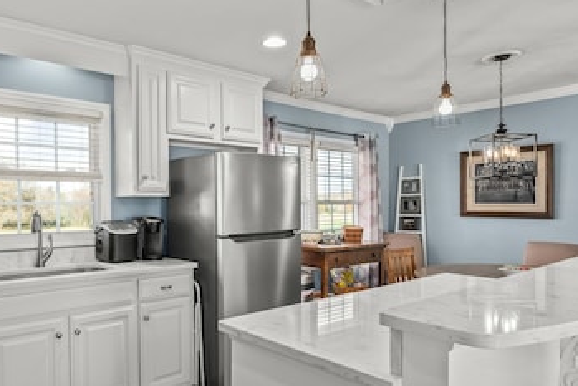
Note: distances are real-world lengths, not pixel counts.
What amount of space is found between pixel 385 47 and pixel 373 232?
8.23 ft

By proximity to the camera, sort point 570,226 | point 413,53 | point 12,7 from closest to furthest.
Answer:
point 12,7 → point 413,53 → point 570,226

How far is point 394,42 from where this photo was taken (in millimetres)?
3261

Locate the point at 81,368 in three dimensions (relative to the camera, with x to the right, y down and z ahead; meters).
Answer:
(-1.19, 1.00, 2.38)

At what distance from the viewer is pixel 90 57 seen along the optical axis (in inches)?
113

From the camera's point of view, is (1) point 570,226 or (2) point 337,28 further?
(1) point 570,226

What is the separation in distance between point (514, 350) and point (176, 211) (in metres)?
2.46

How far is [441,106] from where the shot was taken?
2.67 metres

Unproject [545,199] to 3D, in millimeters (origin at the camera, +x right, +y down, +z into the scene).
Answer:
(2358, 78, 4756)

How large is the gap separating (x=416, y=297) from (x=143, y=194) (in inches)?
79.2

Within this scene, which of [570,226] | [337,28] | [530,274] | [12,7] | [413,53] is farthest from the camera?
[570,226]

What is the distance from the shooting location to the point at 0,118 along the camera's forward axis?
2.61 metres

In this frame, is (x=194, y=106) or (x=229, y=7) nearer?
(x=229, y=7)

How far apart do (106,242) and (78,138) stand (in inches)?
29.8

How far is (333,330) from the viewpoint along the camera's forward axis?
55.3 inches

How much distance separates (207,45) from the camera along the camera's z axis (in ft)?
10.1

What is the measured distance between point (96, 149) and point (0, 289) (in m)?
1.28

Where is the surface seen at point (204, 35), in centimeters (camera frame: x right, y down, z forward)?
(-56, -101, 291)

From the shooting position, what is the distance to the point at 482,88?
466 centimetres

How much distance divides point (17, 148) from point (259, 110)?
191 cm

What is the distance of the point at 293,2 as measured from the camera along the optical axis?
2536 mm

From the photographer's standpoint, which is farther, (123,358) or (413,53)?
(413,53)

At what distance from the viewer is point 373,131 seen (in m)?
5.68
